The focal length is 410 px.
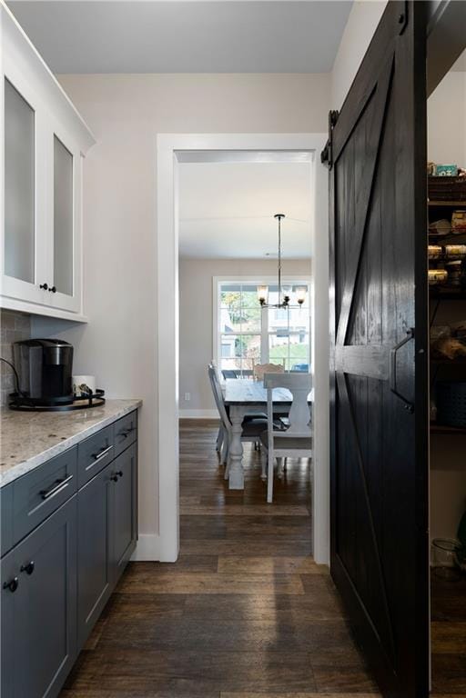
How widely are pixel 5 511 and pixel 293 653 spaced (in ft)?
4.22

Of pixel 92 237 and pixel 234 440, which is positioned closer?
pixel 92 237

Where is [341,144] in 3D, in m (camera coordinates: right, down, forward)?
(0.50, -0.94, 1.86)

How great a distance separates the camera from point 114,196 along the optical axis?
2.30 m

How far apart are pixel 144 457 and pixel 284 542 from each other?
1.03 meters

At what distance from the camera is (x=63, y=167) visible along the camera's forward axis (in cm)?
204

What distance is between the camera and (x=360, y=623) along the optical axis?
1.55 metres

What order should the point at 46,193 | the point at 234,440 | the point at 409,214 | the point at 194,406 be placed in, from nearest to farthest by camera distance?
1. the point at 409,214
2. the point at 46,193
3. the point at 234,440
4. the point at 194,406

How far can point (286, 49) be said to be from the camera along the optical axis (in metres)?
2.10

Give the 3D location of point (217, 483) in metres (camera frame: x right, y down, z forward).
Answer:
(-0.14, 1.19, 3.60)

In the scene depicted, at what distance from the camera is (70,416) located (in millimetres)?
1734

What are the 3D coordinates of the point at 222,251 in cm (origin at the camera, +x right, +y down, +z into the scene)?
(-17, -157, 652)

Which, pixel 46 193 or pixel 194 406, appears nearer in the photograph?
pixel 46 193

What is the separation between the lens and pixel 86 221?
2.31 meters

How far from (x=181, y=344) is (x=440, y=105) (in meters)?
5.46

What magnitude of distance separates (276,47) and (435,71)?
1107mm

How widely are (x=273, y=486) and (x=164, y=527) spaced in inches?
57.4

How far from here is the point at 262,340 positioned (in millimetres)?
7109

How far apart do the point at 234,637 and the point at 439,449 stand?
137 cm

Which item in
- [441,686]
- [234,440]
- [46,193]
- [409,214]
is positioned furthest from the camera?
[234,440]

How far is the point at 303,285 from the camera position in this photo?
7141 millimetres

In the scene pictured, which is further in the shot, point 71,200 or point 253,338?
point 253,338

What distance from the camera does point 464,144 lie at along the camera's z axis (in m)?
2.16
